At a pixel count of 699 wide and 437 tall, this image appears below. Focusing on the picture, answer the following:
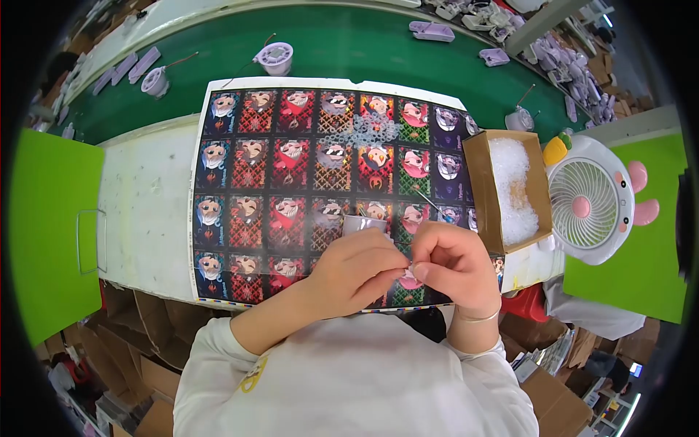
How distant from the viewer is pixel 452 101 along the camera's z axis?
344 mm

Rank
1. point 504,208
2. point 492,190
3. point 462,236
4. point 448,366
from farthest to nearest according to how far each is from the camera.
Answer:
point 504,208
point 492,190
point 448,366
point 462,236

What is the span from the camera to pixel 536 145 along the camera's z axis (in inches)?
12.22

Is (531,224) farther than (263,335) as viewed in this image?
Yes

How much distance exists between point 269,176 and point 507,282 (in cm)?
49.1

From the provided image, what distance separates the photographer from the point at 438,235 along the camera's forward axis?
195 mm

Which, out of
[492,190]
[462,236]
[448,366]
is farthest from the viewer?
[492,190]

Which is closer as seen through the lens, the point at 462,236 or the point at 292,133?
the point at 462,236

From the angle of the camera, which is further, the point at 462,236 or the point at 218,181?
the point at 218,181

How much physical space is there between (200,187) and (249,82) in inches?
7.77

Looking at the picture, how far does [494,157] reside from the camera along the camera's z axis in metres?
0.32

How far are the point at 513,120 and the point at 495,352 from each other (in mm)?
464

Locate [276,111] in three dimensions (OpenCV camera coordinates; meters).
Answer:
(-0.123, -0.183, 0.317)

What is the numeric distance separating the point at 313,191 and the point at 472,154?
277 mm

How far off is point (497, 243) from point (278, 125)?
16.01 inches

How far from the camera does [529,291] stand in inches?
28.78

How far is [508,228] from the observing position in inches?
12.77

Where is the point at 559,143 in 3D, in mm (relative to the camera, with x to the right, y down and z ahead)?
(388, -151, 260)

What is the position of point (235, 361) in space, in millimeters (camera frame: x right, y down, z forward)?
(-161, 191, 235)

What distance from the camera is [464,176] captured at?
14.16 inches

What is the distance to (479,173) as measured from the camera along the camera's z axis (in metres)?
0.33

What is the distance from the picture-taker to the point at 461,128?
0.35 meters

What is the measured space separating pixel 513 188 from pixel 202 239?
584mm
